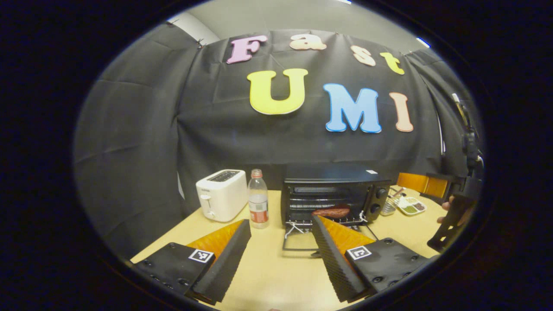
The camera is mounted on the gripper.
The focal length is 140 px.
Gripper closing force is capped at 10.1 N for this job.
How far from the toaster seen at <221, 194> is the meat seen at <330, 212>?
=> roughly 14.7in
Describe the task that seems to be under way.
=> A two-fingered gripper seems to be working at an open toaster oven, perhaps to put food in or take it out.
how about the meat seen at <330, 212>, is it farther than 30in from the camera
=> no
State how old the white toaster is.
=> I can't tell the toaster's age from a photo.
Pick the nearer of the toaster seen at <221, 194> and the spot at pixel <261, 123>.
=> the toaster seen at <221, 194>
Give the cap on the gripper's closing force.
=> 10.1 N
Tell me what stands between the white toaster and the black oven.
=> A clear plastic bottle stands between them.
